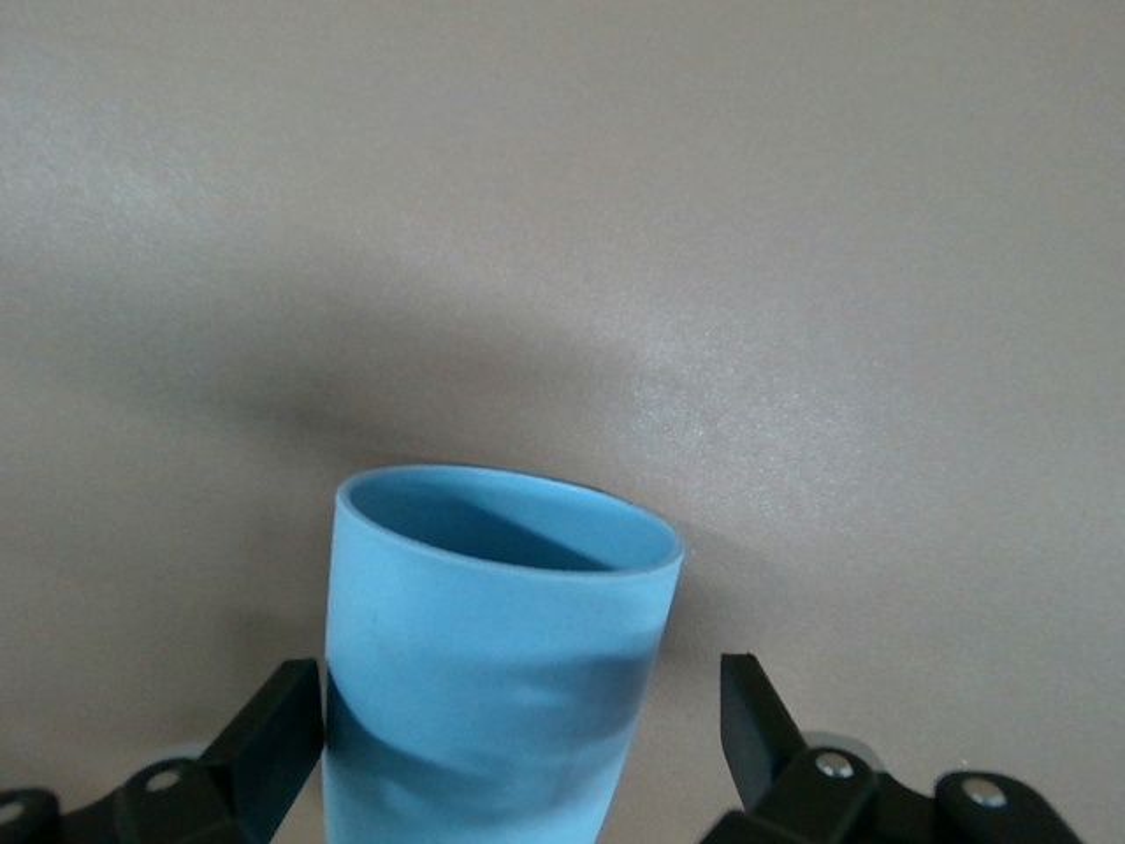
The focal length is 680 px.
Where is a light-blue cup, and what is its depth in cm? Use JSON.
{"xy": [501, 598], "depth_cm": 12.5}
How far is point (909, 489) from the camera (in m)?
0.193
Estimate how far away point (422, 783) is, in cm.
13.2
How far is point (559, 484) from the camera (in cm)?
18.7
